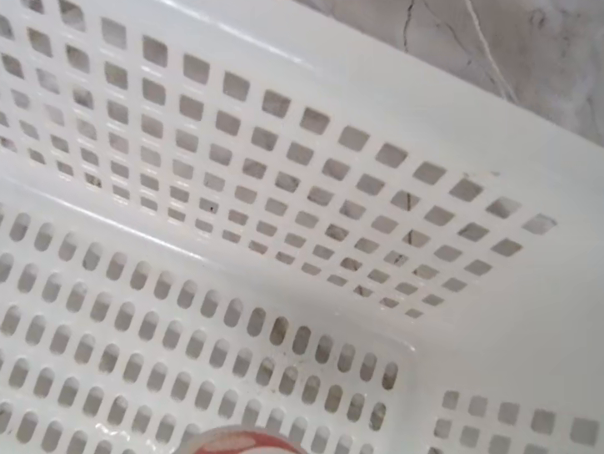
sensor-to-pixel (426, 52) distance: 0.259 meters
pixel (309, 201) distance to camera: 0.168 meters
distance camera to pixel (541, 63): 0.270 meters
